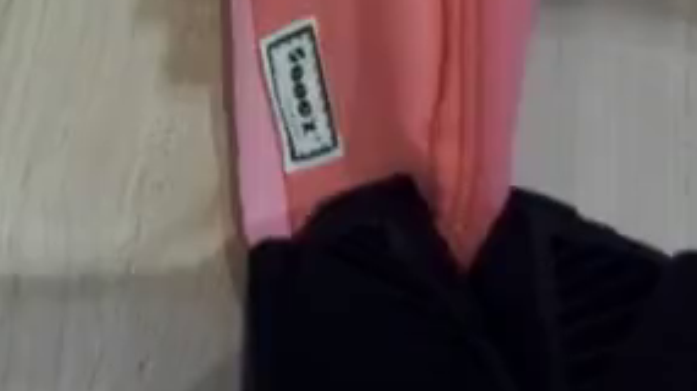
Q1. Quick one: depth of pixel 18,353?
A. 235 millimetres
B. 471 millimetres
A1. A

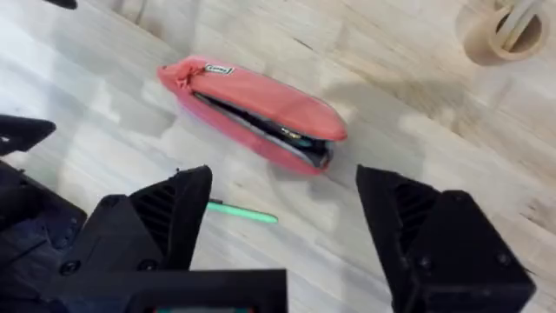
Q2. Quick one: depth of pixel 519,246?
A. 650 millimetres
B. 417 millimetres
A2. B

